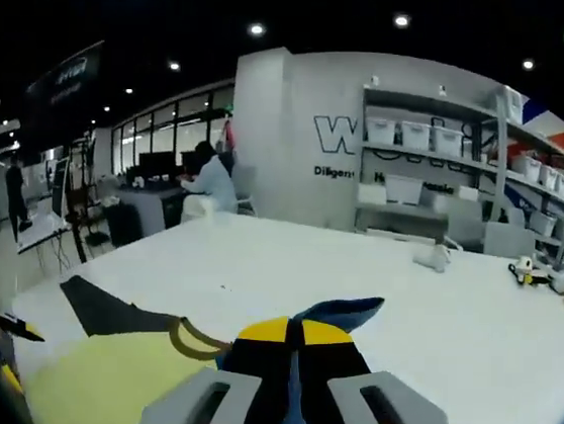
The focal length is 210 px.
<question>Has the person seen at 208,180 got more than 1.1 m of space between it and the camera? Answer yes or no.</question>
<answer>yes</answer>
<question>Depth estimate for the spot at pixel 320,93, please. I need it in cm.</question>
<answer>237.5 cm</answer>
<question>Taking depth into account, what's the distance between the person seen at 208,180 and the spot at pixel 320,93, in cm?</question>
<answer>171.8 cm</answer>
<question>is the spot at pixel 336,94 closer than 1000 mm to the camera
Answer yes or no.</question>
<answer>no</answer>
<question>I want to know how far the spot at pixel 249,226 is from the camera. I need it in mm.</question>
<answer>966 mm</answer>
